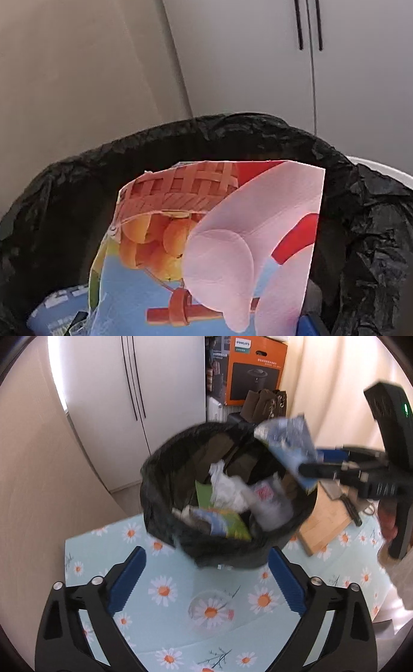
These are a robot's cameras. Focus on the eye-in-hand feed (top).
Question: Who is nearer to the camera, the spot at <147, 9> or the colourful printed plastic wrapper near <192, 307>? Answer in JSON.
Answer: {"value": "colourful printed plastic wrapper near <192, 307>"}

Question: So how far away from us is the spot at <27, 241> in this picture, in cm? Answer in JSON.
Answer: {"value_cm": 23.4}

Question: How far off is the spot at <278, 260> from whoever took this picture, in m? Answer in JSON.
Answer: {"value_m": 0.109}

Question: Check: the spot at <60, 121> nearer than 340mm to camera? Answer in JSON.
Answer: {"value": false}

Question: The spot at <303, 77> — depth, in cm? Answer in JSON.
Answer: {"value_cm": 118.9}

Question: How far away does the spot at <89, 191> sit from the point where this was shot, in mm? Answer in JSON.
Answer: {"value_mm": 288}

